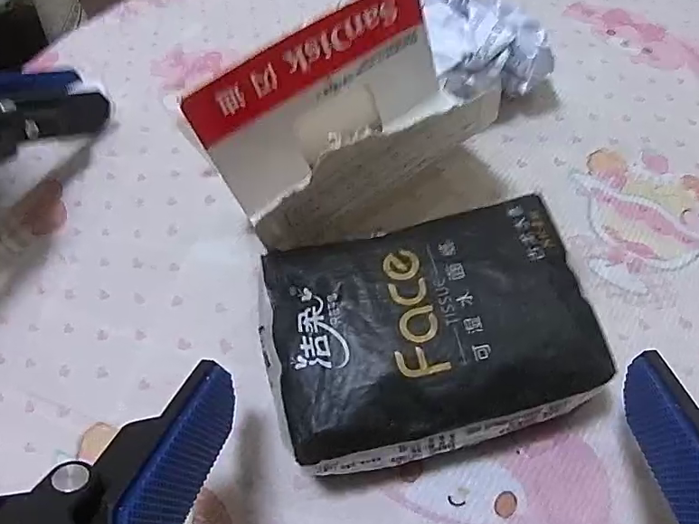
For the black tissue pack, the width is 73mm.
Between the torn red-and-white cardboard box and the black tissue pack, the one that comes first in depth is the black tissue pack.
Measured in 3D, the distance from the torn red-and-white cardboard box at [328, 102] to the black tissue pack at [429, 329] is 78mm.
